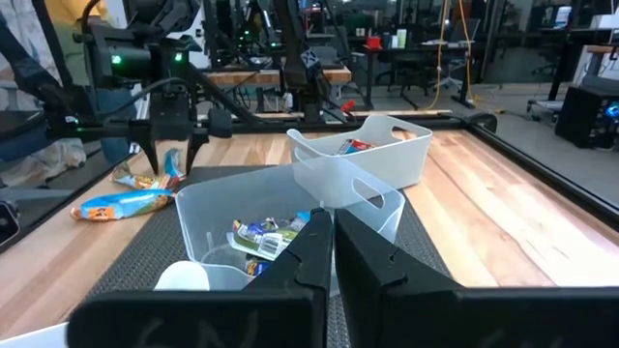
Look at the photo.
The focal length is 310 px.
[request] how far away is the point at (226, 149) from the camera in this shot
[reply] It's about 66.6 cm away.
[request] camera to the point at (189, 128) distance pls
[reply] It's about 44.5 cm away.
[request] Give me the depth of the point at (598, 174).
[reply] 207.6 cm or so.
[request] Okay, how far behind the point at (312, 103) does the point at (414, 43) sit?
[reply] Approximately 240.4 cm.
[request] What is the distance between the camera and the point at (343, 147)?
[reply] I'd say 55.0 cm.
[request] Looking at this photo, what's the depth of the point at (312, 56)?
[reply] 67.9 cm or so.
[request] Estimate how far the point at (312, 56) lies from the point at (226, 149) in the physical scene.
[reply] 27.1 cm
